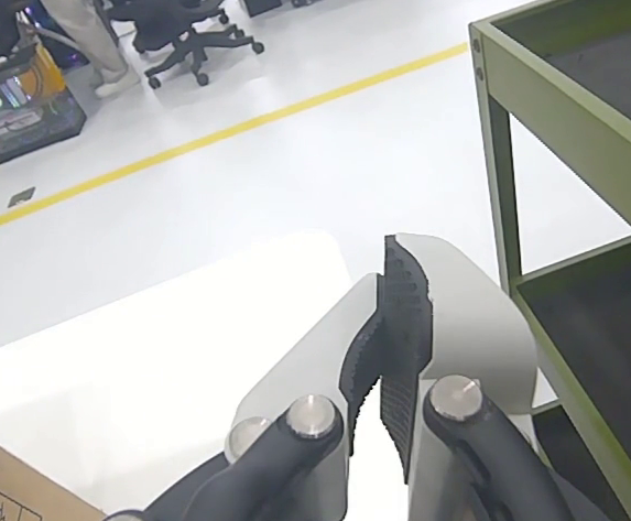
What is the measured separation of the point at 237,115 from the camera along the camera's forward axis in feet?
7.329

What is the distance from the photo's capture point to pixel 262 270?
53.0 cm

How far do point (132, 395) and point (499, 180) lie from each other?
38.0 centimetres

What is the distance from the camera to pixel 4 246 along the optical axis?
1.991 meters

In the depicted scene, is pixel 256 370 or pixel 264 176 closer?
pixel 256 370

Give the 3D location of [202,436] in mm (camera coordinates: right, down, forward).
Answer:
(-91, 139, 414)

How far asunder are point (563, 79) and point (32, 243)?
77.97 inches

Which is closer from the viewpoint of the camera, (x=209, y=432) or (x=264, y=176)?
(x=209, y=432)

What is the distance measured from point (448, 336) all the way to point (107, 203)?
6.791ft

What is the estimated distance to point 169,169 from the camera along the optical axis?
2063mm

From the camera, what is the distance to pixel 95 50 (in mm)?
2750

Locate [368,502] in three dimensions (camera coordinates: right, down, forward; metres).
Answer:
(0.031, 0.161, 0.336)

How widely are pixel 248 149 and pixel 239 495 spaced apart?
1.997 m

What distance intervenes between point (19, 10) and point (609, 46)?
3.084m

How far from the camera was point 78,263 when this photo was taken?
177.1cm

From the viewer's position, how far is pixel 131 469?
41.2 centimetres

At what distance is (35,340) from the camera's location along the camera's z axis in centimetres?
55.9

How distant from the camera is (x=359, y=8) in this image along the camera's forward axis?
9.049 feet

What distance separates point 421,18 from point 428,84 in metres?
0.655

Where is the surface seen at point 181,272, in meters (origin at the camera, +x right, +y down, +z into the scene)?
(-0.399, 0.047, 1.585)

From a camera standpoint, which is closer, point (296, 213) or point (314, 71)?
point (296, 213)

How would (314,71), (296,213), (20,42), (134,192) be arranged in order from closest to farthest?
(296,213), (134,192), (314,71), (20,42)

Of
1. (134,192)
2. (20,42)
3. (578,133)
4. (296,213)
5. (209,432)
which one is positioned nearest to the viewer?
(578,133)
